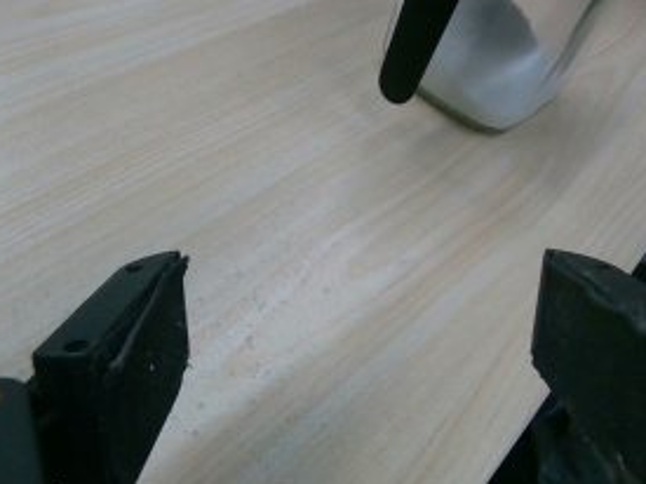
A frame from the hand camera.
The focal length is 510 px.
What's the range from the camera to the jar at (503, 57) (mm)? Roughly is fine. 190
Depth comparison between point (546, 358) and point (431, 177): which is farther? point (431, 177)
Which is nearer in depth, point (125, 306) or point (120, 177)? point (125, 306)
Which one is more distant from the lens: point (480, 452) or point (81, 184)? point (81, 184)
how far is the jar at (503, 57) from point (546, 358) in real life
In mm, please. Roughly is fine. 134
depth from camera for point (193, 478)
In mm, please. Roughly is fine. 119
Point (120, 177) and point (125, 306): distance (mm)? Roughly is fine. 106
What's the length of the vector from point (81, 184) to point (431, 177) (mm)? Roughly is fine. 124
